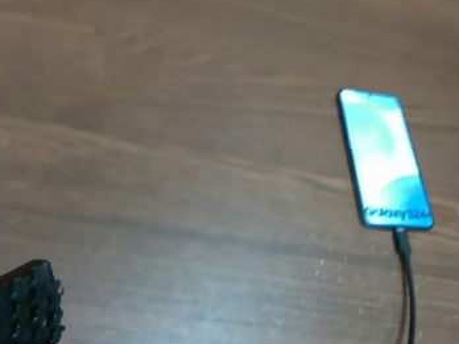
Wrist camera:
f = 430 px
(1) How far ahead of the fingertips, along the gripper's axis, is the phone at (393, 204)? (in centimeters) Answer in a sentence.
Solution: The approach depth from the fingertips to the phone at (393, 204) is about 26.4 cm.
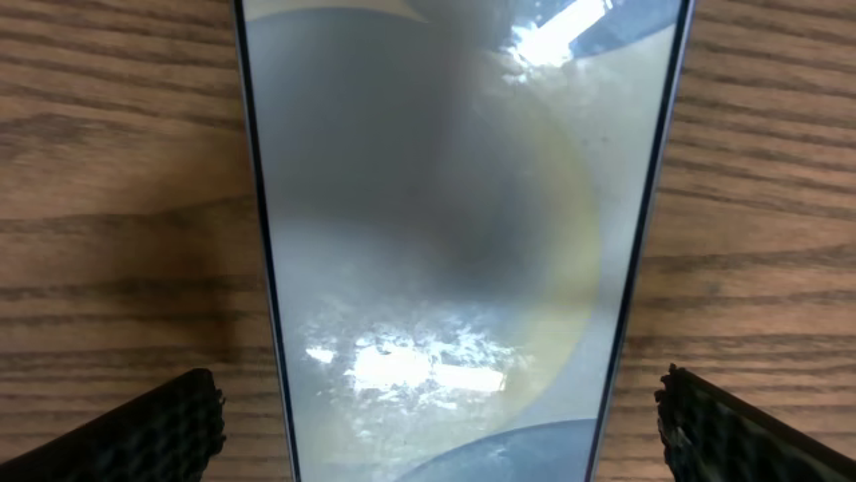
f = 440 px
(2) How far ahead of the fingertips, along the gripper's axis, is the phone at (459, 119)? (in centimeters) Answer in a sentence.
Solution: The approach depth from the fingertips to the phone at (459, 119) is about 0.7 cm.
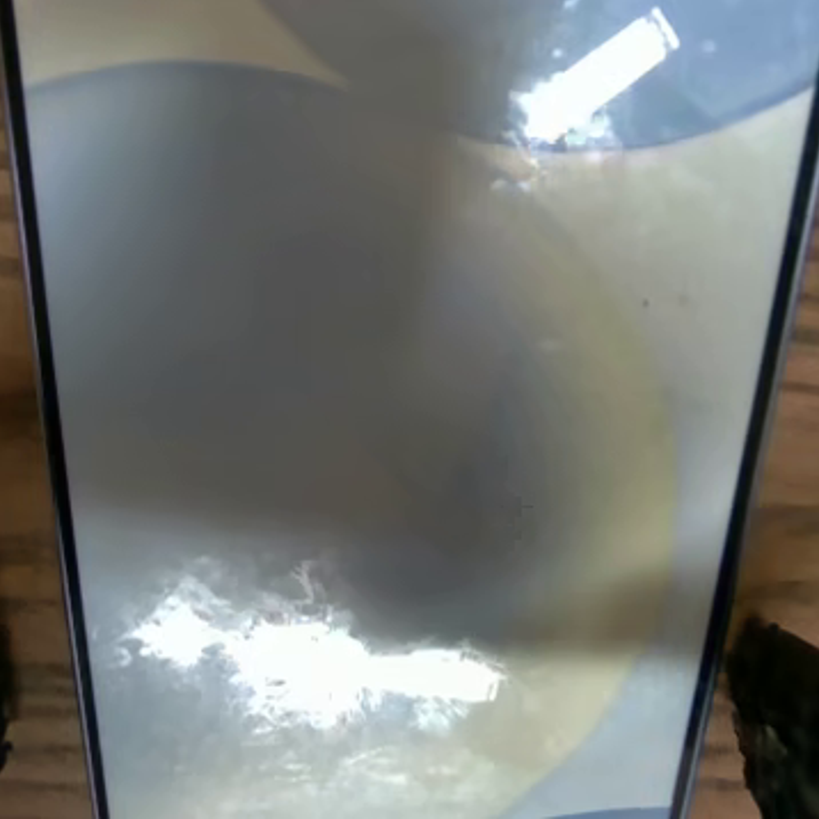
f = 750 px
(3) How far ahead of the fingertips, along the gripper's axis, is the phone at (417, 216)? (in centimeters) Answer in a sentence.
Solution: The approach depth from the fingertips to the phone at (417, 216) is about 0.6 cm.
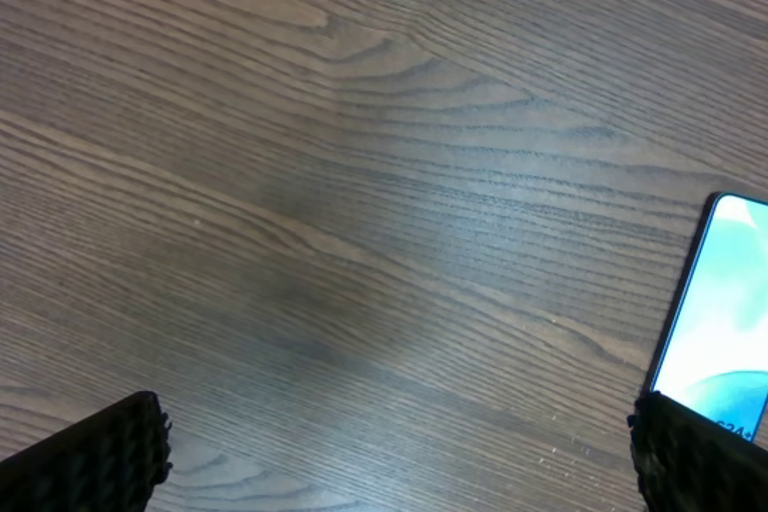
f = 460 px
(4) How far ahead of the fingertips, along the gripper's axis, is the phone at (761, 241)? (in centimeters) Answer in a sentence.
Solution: The approach depth from the fingertips to the phone at (761, 241) is about 18.8 cm.
